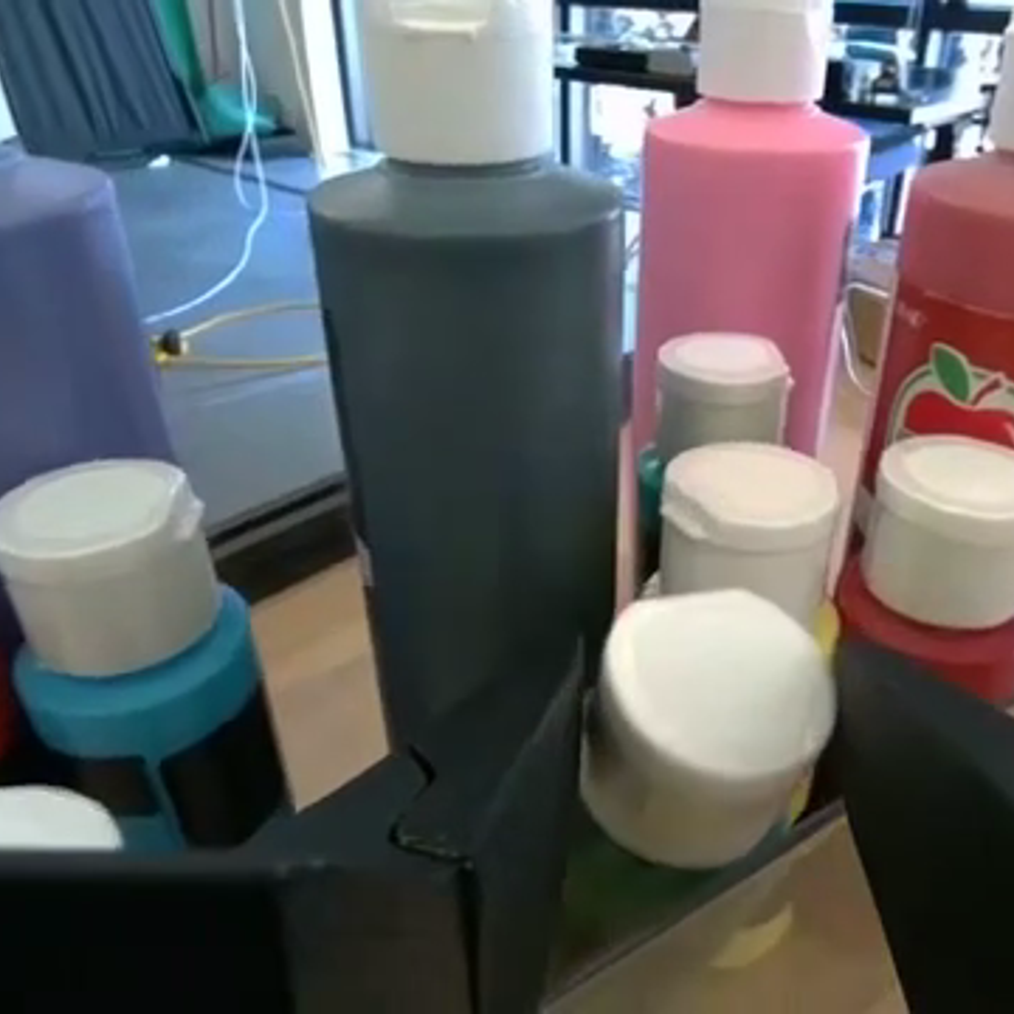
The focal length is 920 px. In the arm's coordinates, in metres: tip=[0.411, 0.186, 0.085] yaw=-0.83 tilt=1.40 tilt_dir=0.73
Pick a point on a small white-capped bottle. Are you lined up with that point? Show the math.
Small white-capped bottle: at (702, 716)
Spot straight below the gripper: (704, 675)
Error right in the image ≈ -0.002 m
Error up in the image ≈ -0.014 m
Image right, in the arm's axes = (cos(yaw), sin(yaw)) = (cos(-0.83), sin(-0.83)) = (0.675, -0.738)
Image up, in the arm's axes = (-sin(yaw), cos(yaw)) = (0.738, 0.675)
Move = error right × image right + error up × image up = -0.002 × (0.675, -0.738) + (-0.014) × (0.738, 0.675) = (-0.012, -0.008) m
Target = tip + move = (0.411, 0.186) + (-0.012, -0.008) = (0.399, 0.178) m
Length of the move = √((-0.012)² + (-0.008)²) = 0.014 m
Lined up (within 0.02 m)? 0.014 < 0.02, so yes
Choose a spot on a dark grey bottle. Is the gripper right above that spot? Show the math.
Dark grey bottle: at (474, 370)
Spot straight below the gripper: (704, 675)
Error right in the image ≈ -0.033 m
Error up in the image ≈ 0.041 m
Image right, in the arm's axes = (cos(yaw), sin(yaw)) = (cos(-0.83), sin(-0.83)) = (0.675, -0.738)
Image up, in the arm's axes = (-sin(yaw), cos(yaw)) = (0.738, 0.675)
Move = error right × image right + error up × image up = -0.033 × (0.675, -0.738) + 0.041 × (0.738, 0.675) = (0.008, 0.052) m
Target = tip + move = (0.411, 0.186) + (0.008, 0.052) = (0.419, 0.238) m
Length of the move = √(0.008² + 0.052²) = 0.053 m
Lined up (within 0.02 m)? 0.053 ≥ 0.02, so no
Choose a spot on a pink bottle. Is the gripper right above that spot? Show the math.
Pink bottle: at (750, 226)
Spot straight below the gripper: (704, 675)
Error right in the image ≈ 0.014 m
Error up in the image ≈ 0.105 m
Image right, in the arm's axes = (cos(yaw), sin(yaw)) = (cos(-0.83), sin(-0.83)) = (0.675, -0.738)
Image up, in the arm's axes = (-sin(yaw), cos(yaw)) = (0.738, 0.675)
Move = error right × image right + error up × image up = 0.014 × (0.675, -0.738) + 0.105 × (0.738, 0.675) = (0.087, 0.061) m
Target = tip + move = (0.411, 0.186) + (0.087, 0.061) = (0.498, 0.247) m
Length of the move = √(0.087² + 0.061²) = 0.106 m
Lined up (within 0.02 m)? 0.106 ≥ 0.02, so no
